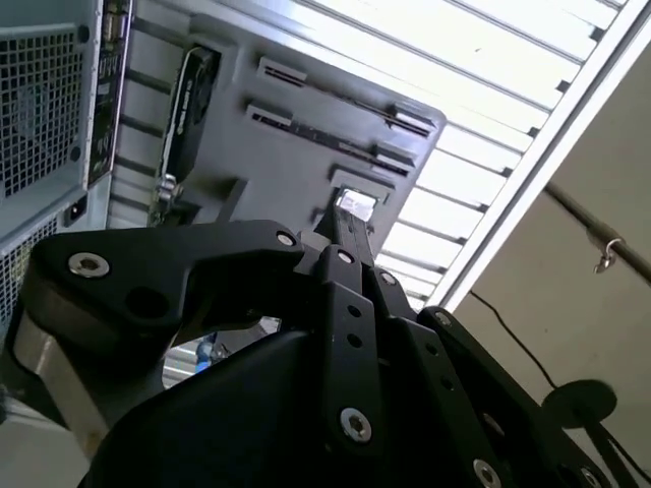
Please tell me whether the surface at [520, 146] or the surface at [297, 252] is farther from the camera.
The surface at [520, 146]

Please tell me whether the surface at [269, 170] or the surface at [587, 316] is farther from the camera.
The surface at [587, 316]

Please tell me whether the surface at [642, 164] or the surface at [64, 400] is farther from the camera.
The surface at [642, 164]

Depth estimate for the surface at [458, 253], please.
41.3 cm

